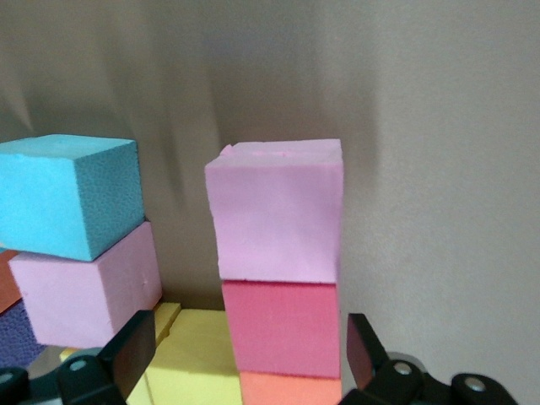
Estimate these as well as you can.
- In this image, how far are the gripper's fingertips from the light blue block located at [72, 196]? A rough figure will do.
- 5 inches
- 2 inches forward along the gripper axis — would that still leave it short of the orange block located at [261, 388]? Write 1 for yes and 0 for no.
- 0
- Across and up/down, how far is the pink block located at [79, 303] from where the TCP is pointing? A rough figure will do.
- left by 4 inches; up by 0 inches
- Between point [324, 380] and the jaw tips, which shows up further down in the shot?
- point [324, 380]
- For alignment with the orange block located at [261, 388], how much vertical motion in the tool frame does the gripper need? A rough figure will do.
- down by 2 inches
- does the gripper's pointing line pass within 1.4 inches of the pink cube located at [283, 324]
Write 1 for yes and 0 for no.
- 1
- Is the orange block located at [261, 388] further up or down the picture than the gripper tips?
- down
